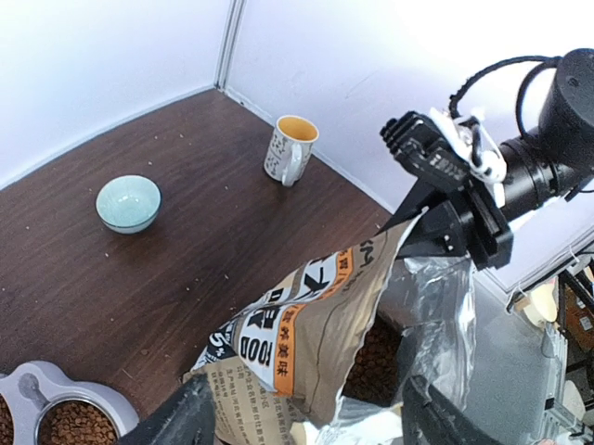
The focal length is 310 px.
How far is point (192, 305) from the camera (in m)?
0.448
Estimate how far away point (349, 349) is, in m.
0.153
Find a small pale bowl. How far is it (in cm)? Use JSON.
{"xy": [128, 201], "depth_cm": 47.9}
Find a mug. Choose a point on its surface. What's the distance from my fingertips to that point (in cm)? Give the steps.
Where the fingertips would meet: at (308, 393), depth ≈ 9.3 cm
Mug: at (285, 157), depth ≈ 59.7 cm
Ahead = object depth - fingertip depth = 59.7 - 9.3 = 50.4 cm
Right of the fingertips ≈ -4.0 cm
Down from the fingertips ≈ -19.9 cm
Straight-line distance = √(ahead² + right² + down²) = √(50.4² + (-4.0)² + (-19.9)²) = 54.3 cm
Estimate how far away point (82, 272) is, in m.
0.410
